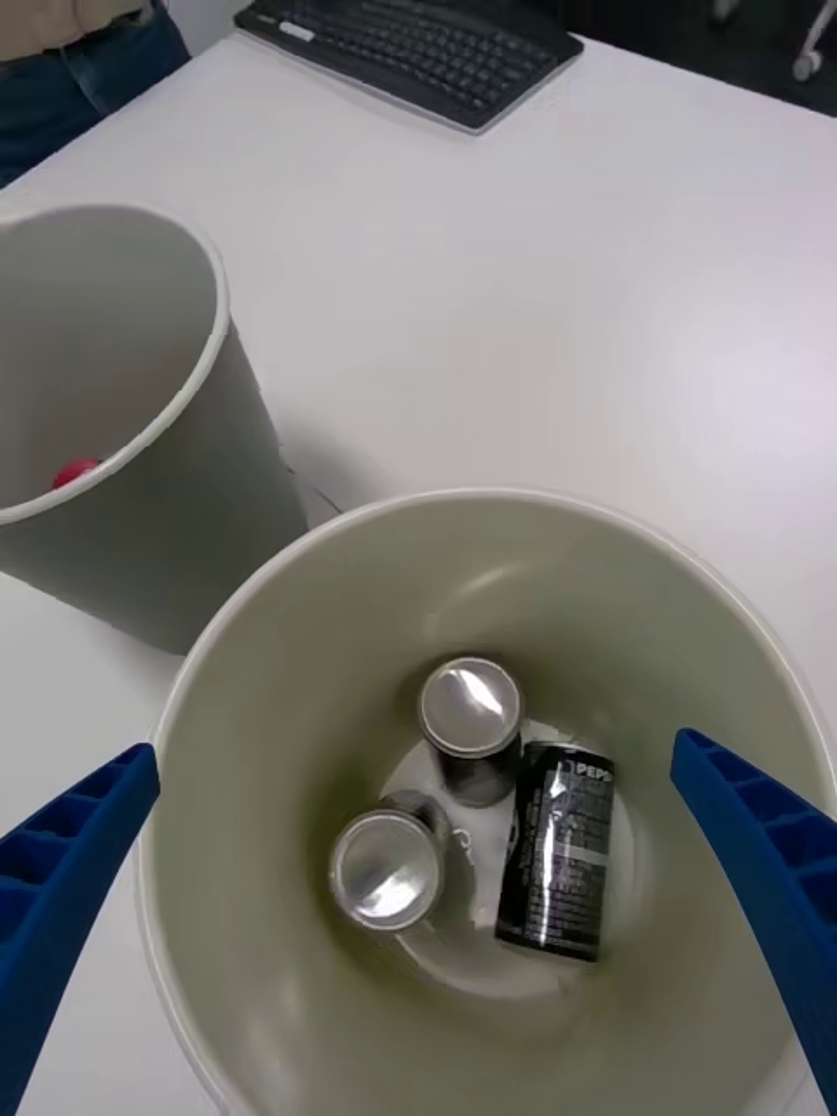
object width the dark can seen at column 558, row 848 (mm)	50
the dark can seen at column 558, row 848 tip-to-tip length (mm)	99
farther from lens, the green bin seen at column 314, row 646 or the dark can seen at column 558, row 848	dark can
